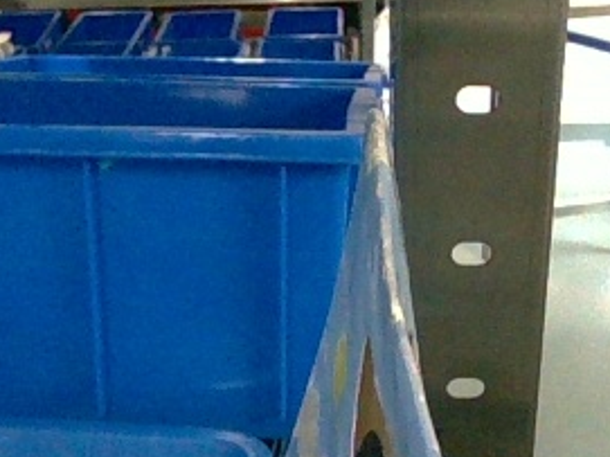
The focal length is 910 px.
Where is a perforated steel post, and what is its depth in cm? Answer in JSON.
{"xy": [480, 32], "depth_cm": 25.4}
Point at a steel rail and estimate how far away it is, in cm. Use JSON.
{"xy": [485, 142], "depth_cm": 26.4}
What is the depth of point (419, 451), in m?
0.087
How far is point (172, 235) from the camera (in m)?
0.461
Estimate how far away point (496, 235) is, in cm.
27.6
